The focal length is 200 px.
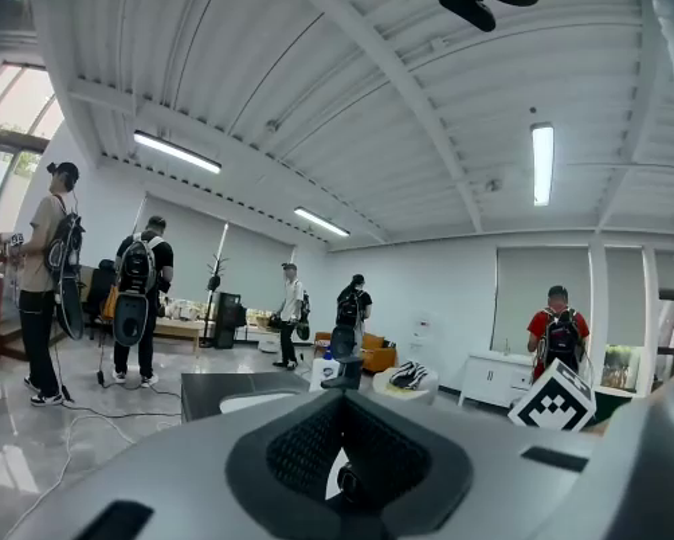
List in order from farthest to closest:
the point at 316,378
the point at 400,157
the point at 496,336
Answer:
1. the point at 496,336
2. the point at 400,157
3. the point at 316,378

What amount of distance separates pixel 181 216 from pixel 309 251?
117.31 inches

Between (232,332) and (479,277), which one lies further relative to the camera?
(232,332)

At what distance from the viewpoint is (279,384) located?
679 mm

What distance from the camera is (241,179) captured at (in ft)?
10.075

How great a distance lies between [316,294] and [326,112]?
4.137 m

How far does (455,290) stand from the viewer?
3168mm

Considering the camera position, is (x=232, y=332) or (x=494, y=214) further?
(x=232, y=332)

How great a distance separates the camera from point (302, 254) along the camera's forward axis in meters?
5.043

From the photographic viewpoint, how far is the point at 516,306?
2529 millimetres

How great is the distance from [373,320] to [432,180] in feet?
9.186

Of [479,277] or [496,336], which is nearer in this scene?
[496,336]

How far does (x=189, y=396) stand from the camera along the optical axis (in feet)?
1.426

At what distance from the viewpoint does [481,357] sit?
218.4 cm

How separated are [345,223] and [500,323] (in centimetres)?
334.4

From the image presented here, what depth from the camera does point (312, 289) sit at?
5.146m

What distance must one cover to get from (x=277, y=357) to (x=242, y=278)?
1878 mm

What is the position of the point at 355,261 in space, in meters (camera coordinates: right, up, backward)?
(0.427, 0.211, -4.780)

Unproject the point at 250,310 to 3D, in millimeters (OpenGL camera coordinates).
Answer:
(-1923, -882, -4221)

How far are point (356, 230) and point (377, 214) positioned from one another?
3.060 feet

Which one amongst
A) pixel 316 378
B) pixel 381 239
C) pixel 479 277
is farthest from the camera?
pixel 381 239

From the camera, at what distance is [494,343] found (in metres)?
2.581

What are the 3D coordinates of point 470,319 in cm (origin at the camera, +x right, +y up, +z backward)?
(219.1, -76.4, -288.6)
